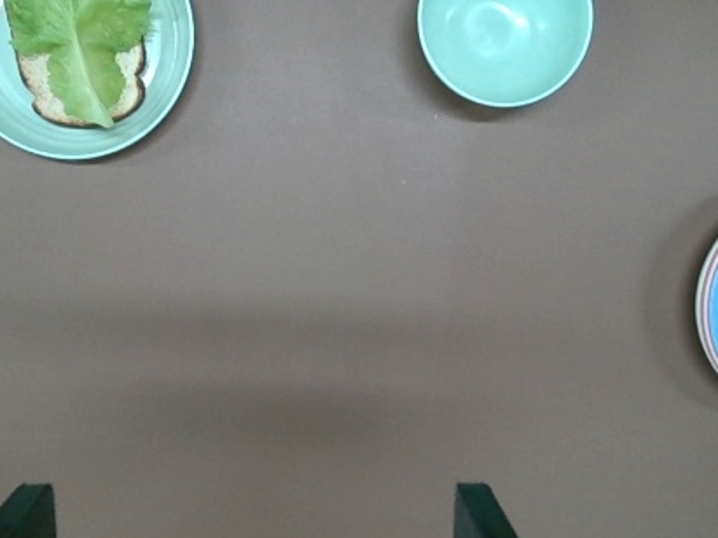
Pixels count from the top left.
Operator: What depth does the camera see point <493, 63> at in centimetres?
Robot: The camera sees point <493, 63> at a depth of 55.8 cm.
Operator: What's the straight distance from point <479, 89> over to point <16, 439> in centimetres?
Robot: The direct distance between point <479, 89> and point <16, 439> works out to 49.3 cm.
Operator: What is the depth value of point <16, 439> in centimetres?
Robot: The camera is separated from point <16, 439> by 57.1 cm.
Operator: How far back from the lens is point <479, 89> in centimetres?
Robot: From the viewpoint of this photo, point <479, 89> is 54.9 cm away.
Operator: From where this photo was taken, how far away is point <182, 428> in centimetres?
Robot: The camera sees point <182, 428> at a depth of 58.2 cm.
